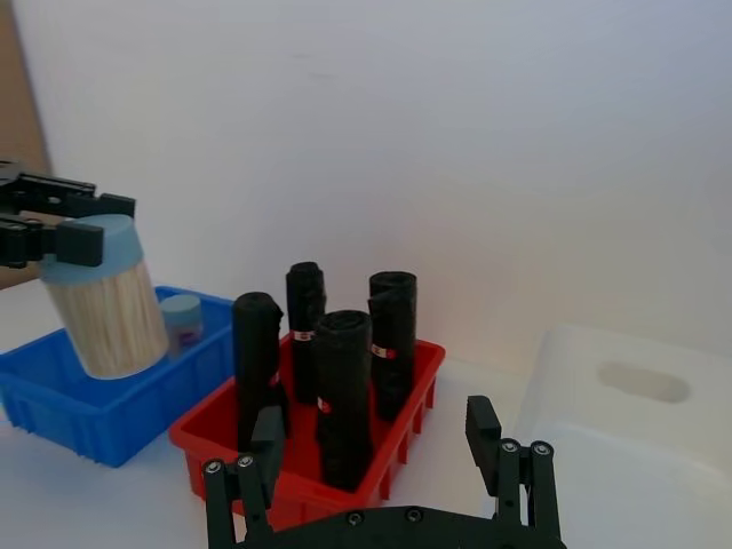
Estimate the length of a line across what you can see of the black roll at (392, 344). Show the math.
Physical size: about 15.8 cm
Edges: (392, 271), (392, 420)
Size in the image = 420 - 271 = 149 px
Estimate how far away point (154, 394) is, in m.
0.440
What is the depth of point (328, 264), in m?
0.647
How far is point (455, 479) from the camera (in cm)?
41.7
